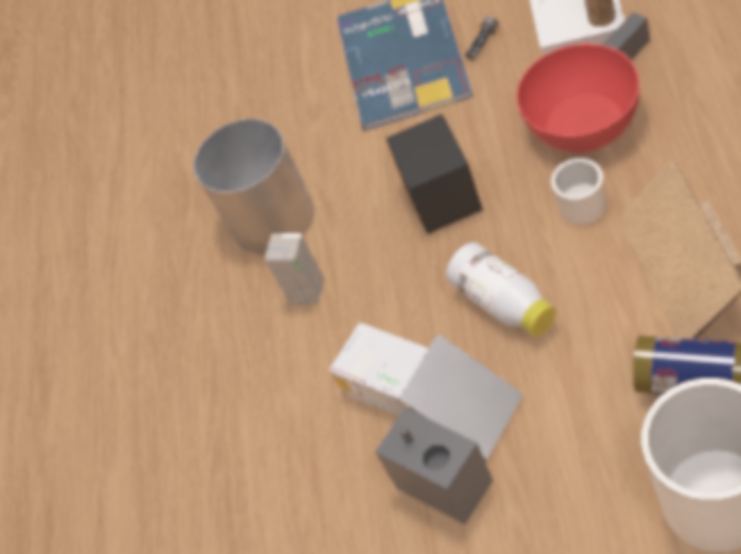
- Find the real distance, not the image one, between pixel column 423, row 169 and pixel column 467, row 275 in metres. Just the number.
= 0.111
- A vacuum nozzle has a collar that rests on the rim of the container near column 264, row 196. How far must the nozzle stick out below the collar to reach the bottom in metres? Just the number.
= 0.098
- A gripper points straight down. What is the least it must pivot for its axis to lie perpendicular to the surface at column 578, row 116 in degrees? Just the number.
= 0
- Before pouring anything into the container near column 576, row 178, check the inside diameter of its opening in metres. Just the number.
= 0.040
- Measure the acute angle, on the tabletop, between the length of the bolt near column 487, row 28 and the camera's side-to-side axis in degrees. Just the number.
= 60
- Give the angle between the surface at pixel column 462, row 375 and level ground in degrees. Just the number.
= 38
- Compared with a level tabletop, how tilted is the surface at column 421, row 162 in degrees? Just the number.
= 0
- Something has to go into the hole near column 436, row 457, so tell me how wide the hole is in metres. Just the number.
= 0.022
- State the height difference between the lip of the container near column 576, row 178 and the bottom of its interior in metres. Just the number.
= 0.033
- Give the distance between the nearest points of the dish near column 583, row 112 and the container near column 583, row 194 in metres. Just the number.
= 0.019
